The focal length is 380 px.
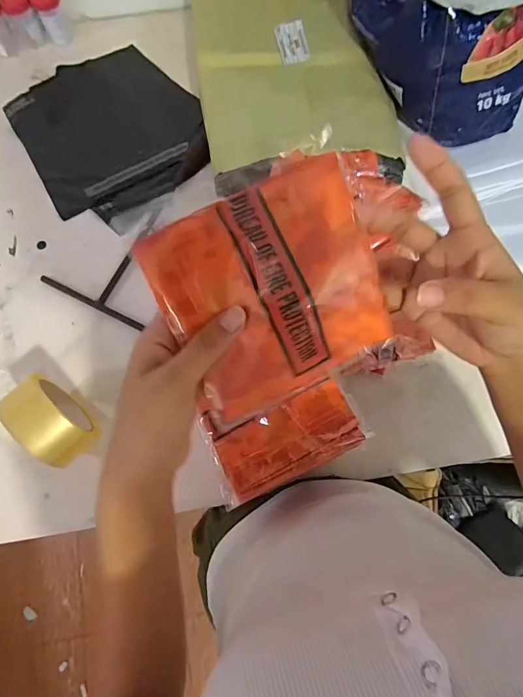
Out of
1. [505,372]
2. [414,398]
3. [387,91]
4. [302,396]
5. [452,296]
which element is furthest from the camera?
[387,91]

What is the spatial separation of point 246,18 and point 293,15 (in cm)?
7.2

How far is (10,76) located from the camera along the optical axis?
0.61m

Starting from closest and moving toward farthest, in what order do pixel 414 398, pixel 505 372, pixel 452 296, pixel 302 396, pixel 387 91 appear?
1. pixel 452 296
2. pixel 505 372
3. pixel 302 396
4. pixel 414 398
5. pixel 387 91

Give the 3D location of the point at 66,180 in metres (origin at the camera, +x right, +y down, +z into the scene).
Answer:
(-0.290, -0.247, 0.566)

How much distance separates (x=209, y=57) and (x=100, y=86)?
0.19 meters

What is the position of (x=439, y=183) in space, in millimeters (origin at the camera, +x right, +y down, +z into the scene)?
(106, -98, 235)

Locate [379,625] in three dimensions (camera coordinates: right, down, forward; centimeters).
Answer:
(5.7, 13.4, 18.4)

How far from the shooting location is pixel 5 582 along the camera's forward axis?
1.18m

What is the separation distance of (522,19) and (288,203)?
1.567ft

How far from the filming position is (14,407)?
14.94 inches

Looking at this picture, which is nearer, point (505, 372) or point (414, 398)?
point (505, 372)

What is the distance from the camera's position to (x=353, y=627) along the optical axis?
0.620 feet

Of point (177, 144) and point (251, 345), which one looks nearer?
point (251, 345)

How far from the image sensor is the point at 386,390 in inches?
19.42

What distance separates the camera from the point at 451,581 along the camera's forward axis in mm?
216

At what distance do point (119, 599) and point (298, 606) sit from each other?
12.0cm

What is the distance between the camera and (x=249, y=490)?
0.32 metres

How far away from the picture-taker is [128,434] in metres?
0.21

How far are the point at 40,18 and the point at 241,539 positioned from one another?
2.618 ft

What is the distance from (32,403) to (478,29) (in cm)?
64.5

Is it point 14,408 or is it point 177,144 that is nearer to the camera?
point 14,408

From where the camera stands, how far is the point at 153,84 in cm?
61.4
